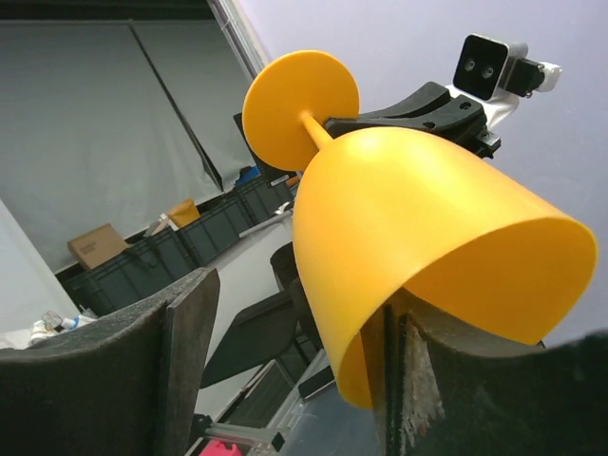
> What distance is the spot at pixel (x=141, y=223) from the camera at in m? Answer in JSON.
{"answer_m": 2.63}
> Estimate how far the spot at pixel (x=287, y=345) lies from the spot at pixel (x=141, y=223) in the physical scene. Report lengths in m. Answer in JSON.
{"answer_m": 1.79}
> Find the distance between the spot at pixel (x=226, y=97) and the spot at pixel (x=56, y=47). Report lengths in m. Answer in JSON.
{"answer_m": 1.37}
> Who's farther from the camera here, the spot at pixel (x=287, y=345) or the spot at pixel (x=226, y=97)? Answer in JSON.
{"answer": "spot at pixel (x=226, y=97)"}
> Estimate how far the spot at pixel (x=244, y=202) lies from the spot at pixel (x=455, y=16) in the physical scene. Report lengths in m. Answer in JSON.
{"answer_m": 2.48}
